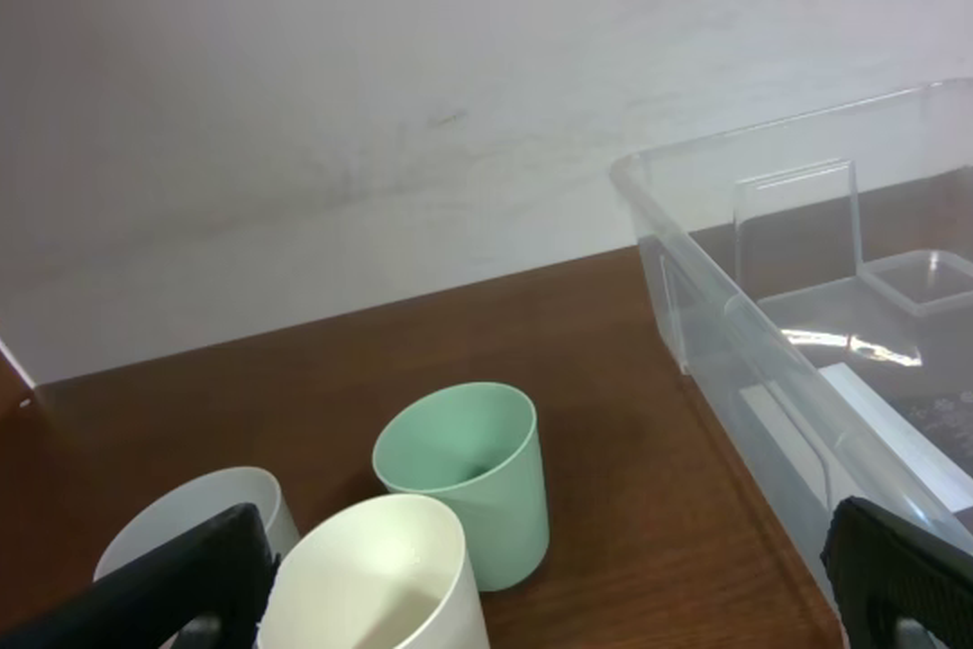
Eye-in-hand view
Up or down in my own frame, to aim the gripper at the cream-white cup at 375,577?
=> Down.
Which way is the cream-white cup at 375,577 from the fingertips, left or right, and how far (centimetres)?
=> Left: 7.7 centimetres.
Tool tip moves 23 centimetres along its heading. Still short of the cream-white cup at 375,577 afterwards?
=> No.
